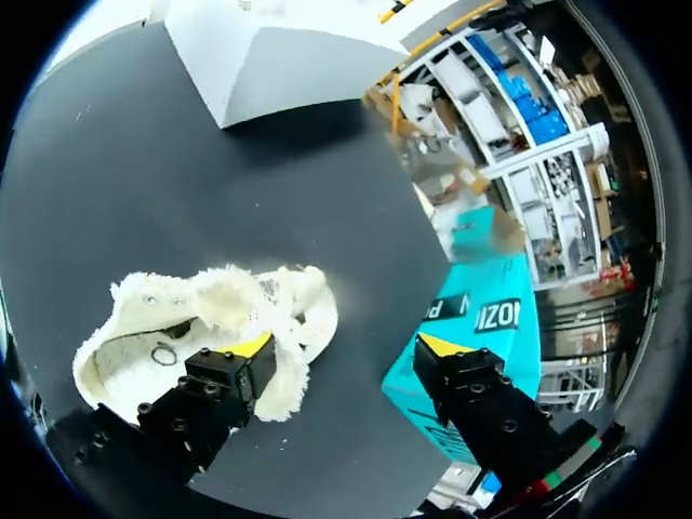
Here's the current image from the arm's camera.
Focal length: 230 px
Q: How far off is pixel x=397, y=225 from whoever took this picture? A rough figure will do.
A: 14 inches.
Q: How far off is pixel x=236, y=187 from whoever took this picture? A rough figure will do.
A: 9 inches.
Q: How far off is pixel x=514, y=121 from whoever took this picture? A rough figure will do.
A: 52 inches.
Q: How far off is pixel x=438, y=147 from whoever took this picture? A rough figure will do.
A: 57 inches.
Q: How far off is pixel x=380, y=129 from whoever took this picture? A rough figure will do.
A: 15 inches.
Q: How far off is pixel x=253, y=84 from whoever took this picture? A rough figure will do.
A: 7 inches.
